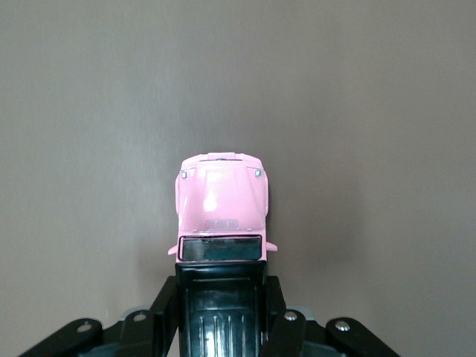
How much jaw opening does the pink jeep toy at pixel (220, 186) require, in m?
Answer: 0.048 m
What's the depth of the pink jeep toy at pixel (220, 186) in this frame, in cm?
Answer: 14.8 cm
